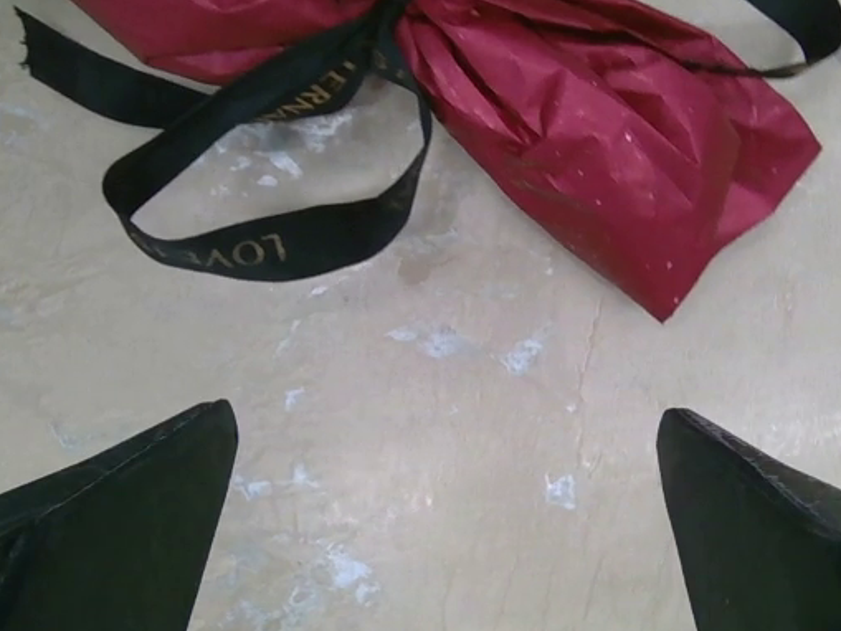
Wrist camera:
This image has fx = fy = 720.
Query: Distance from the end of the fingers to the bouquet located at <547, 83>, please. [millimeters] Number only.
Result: 145
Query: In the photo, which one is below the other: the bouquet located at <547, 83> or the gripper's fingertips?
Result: the gripper's fingertips
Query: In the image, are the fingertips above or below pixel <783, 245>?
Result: below
